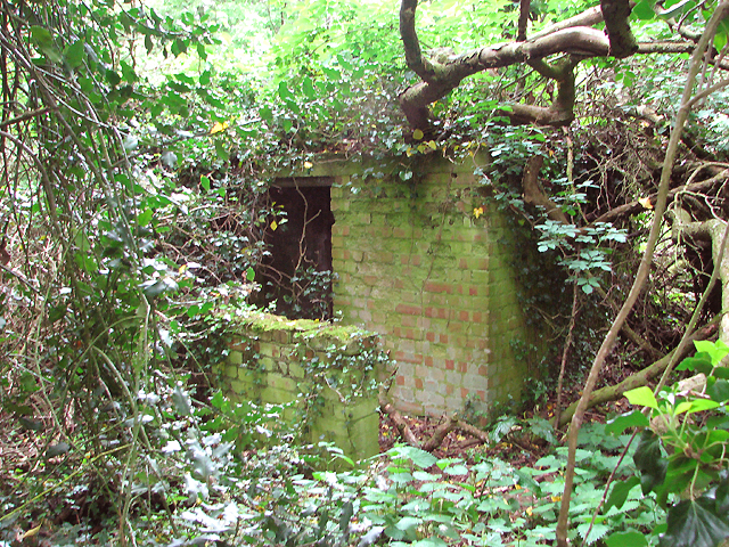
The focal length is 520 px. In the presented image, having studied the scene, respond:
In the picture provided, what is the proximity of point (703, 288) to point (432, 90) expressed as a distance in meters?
3.15

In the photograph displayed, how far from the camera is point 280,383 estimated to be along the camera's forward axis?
3.77 metres

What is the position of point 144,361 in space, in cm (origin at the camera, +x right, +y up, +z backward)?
(-55, -22, -130)

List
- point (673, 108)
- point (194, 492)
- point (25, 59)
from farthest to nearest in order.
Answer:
point (673, 108)
point (25, 59)
point (194, 492)

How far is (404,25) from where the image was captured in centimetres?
334

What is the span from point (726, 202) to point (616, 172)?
3.68 feet

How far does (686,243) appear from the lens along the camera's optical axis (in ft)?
13.6

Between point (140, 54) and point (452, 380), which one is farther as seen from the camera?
point (140, 54)

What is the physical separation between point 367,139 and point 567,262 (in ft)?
6.69

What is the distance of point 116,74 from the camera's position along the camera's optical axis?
1.61 m

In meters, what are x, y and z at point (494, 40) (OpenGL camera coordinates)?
(1.25, 2.23, -4.97)

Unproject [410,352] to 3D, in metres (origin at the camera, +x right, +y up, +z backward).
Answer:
(0.43, -0.73, -4.81)

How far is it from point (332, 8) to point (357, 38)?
1.94 feet

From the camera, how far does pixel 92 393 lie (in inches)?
68.1

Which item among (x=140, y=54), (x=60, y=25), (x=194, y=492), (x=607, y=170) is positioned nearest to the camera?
(x=194, y=492)

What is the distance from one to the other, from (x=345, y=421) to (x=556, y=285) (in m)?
2.73

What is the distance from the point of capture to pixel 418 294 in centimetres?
473

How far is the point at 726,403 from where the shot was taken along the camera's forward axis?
108 cm

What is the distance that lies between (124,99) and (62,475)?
1.36 m

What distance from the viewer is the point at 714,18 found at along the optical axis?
1.01 metres

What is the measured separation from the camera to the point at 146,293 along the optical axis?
1271 millimetres

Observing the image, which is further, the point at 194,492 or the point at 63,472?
the point at 63,472

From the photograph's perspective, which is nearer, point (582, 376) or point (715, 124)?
point (715, 124)
